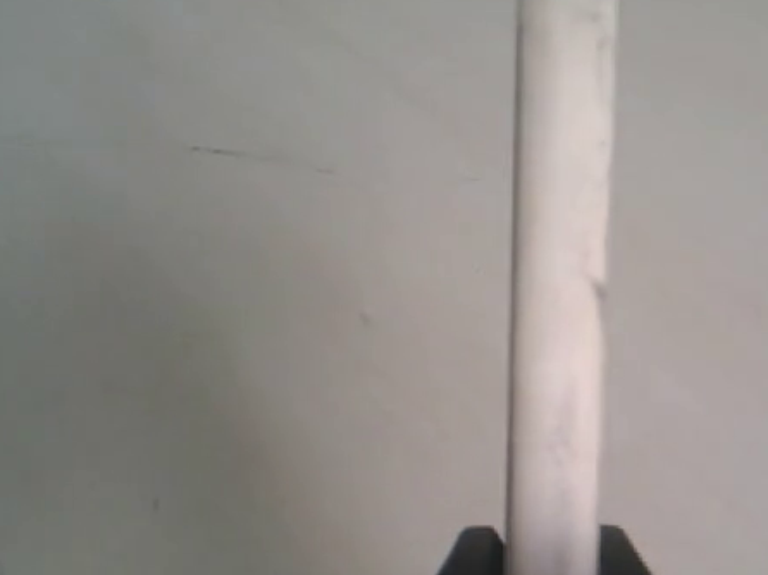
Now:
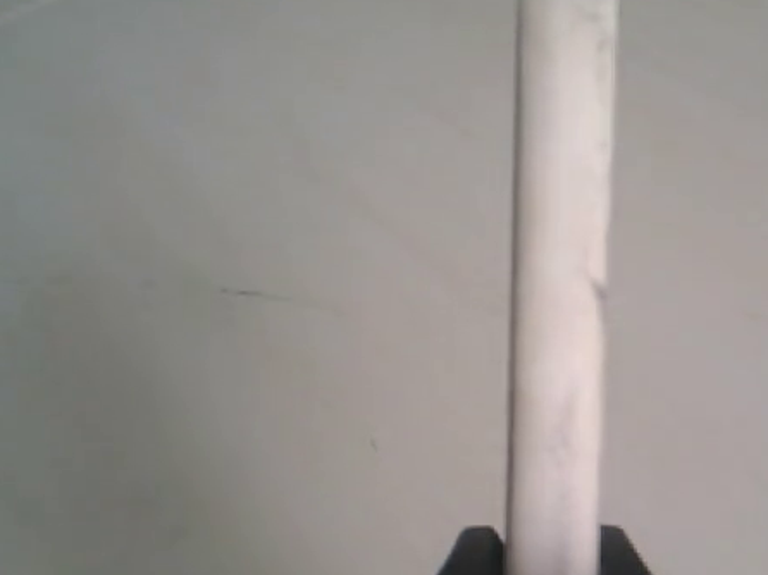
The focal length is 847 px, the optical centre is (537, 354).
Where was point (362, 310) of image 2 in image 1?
[352, 170]
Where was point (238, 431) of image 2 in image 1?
[210, 303]
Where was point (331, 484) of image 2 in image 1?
[315, 361]
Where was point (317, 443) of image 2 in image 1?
[299, 315]
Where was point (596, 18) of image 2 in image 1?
moved
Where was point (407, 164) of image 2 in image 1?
[404, 9]
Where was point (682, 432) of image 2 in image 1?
[722, 301]
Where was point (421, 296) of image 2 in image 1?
[419, 154]
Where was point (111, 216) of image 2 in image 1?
[73, 72]
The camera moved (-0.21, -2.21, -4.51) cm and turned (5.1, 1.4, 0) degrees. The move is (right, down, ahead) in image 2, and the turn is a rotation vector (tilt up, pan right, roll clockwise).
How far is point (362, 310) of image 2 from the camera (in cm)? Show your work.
Same point in image 1: (352, 170)
Lens distortion: small
With the camera's turn undone = (352, 170) rotated by (-5.1, -1.4, 0) degrees = (333, 247)
Parallax in y = 247 - 310 = -63 px
Pixels from centre = 247 - 354 = -107 px
Depth = (focal length * move down - pixels from centre * move ahead) / parallax = (847 * (-2.21) - (-107) * (-4.51)) / (-63) = (-1871.87 - 482.57) / (-63) = -2354.44 / (-63) = 37.4 cm
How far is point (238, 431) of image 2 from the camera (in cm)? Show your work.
Same point in image 1: (210, 303)
Lens distortion: small
With the camera's turn undone = (210, 303) rotated by (-5.1, -1.4, 0) degrees = (186, 378)
Parallax in y = 378 - 431 = -53 px
Pixels from centre = 378 - 354 = 24 px
Depth = (focal length * move down - pixels from centre * move ahead) / parallax = (847 * (-2.21) - 24 * (-4.51)) / (-53) = (-1871.87 - (-108.24)) / (-53) = -1763.63 / (-53) = 33.3 cm
